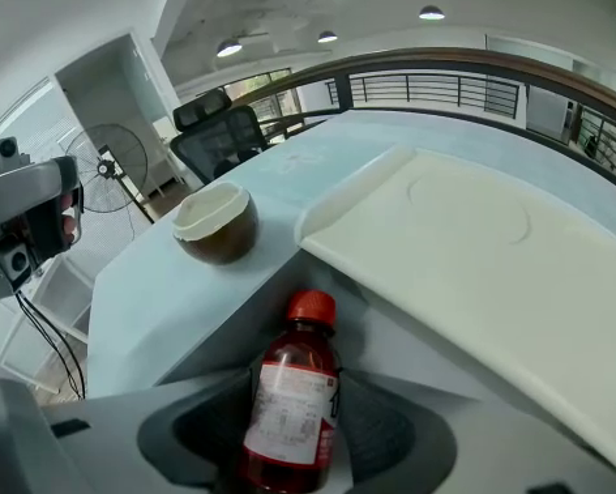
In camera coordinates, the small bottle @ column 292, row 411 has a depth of 2.7 in.
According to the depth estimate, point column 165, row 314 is 7.4 in from the camera.
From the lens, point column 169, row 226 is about 14.3 in away.
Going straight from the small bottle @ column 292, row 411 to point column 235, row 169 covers 21.9 in.
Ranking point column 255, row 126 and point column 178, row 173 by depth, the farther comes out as point column 178, row 173.
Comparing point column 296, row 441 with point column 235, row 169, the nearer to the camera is point column 296, row 441.
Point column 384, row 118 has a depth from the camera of 22.5 in.
